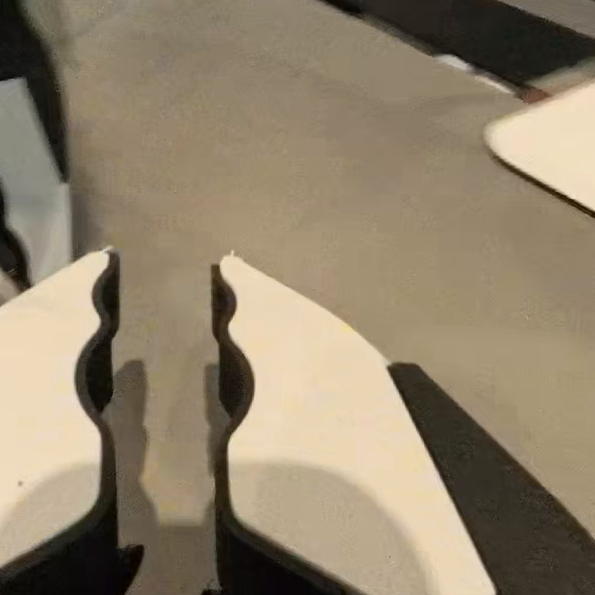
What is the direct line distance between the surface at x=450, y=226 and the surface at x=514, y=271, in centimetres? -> ~3.4 centimetres
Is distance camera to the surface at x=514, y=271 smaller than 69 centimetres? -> Yes.
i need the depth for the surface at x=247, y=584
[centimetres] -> That's 7.2 centimetres.
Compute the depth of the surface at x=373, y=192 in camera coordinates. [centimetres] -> About 30.7 centimetres from the camera.
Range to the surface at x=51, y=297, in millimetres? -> The depth is 102 millimetres.
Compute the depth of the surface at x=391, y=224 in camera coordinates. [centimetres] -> The surface at x=391, y=224 sits about 29.0 centimetres away.
